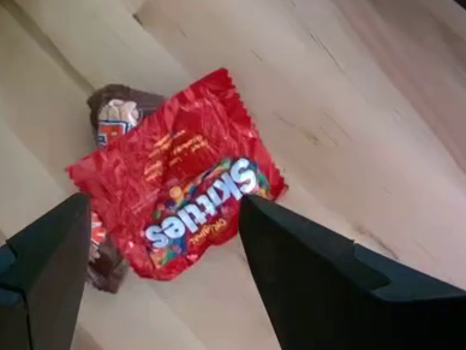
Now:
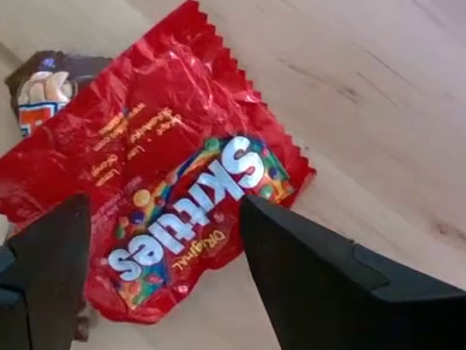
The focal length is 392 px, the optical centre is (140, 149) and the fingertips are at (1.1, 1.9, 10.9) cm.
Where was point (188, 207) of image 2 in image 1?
[205, 201]
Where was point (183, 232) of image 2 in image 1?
[199, 218]
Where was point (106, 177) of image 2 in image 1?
[152, 176]
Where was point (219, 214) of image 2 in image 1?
[224, 208]
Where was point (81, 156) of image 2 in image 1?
[139, 160]
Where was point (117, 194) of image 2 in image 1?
[158, 188]
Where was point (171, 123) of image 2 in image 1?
[200, 145]
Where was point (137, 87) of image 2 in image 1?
[181, 118]
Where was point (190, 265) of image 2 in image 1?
[200, 241]
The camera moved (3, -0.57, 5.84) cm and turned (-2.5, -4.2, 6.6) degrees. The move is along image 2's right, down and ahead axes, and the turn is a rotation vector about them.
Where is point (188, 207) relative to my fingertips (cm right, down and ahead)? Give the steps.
Match in image 1: (205, 201)
Lens distortion: small
With the camera's turn undone = (205, 201) rotated by (2.5, 4.2, -6.6) degrees = (239, 175)
Disparity in x = 239 - 188 = 51 px
Pixels from centre = 239 - 140 = 99 px
Depth = (focal length * move right - pixels from centre * move ahead) / disparity = (392 * 3 - 99 * 5.84) / 51 = (1176 - 578.16) / 51 = 597.84 / 51 = 11.7 cm
Right of the camera = (x - centre x) * depth / focal length = (188 - 140) * 11.7 / 392 = 1.4 cm
Down from the camera = (y - centre y) * depth / focal length = (207 - 149) * 11.7 / 392 = 1.7 cm
Offset = (right, down, depth) - fingertips = (1.4, 1.7, 11.7) - (1.1, 1.9, 10.9) = (0.3, -0.2, 0.8) cm
If I closed now, would that point be between the fingertips? maybe
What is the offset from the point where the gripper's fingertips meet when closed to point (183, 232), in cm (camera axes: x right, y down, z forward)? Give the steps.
Match in image 1: (199, 218)
Lens distortion: small
With the camera's turn undone = (199, 218) rotated by (2.5, 4.2, -6.6) degrees = (235, 192)
Disparity in x = 235 - 183 = 52 px
Pixels from centre = 235 - 140 = 95 px
Depth = (focal length * move right - pixels from centre * move ahead) / disparity = (392 * 3 - 95 * 5.84) / 52 = (1176 - 554.8) / 52 = 621.2 / 52 = 11.9 cm
Right of the camera = (x - centre x) * depth / focal length = (183 - 140) * 11.9 / 392 = 1.3 cm
Down from the camera = (y - centre y) * depth / focal length = (232 - 149) * 11.9 / 392 = 2.5 cm
Offset = (right, down, depth) - fingertips = (1.3, 2.5, 11.9) - (1.1, 1.9, 10.9) = (0.2, 0.6, 1.0) cm
If I closed now, would that point be between the fingertips? maybe
